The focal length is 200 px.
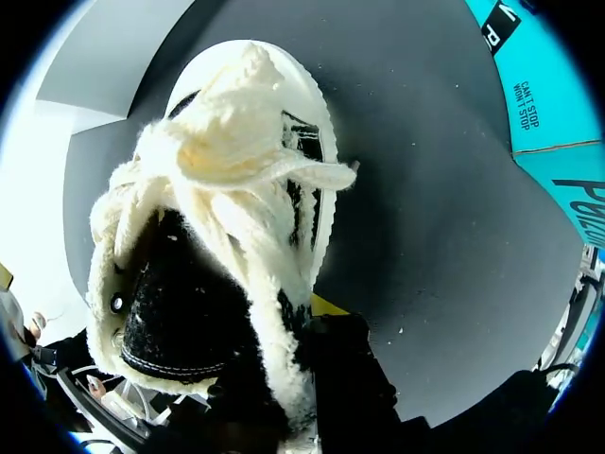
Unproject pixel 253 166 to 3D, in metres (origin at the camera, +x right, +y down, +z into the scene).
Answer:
(-0.016, -0.019, 0.063)

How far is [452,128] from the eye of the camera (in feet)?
0.322

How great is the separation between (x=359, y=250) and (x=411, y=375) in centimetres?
14.4

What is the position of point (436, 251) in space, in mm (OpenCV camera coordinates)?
(89, 18, 112)

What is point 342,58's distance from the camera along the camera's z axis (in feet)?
0.338

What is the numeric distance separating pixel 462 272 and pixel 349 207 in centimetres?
10.2

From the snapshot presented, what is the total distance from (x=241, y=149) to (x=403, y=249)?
0.108 metres

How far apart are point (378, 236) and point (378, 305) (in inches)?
1.89

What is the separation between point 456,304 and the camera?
4.45 inches

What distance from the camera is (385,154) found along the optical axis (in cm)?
11.0

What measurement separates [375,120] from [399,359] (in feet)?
0.603

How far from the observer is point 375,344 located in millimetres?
126

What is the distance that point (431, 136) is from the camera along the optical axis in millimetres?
102

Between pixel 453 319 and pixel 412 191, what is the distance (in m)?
0.112

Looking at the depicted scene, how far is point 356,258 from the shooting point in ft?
0.396

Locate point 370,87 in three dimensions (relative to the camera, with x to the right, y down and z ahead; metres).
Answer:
(0.044, -0.091, 0.104)

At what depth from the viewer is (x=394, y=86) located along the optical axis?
101mm

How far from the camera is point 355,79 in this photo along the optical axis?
10.5 cm
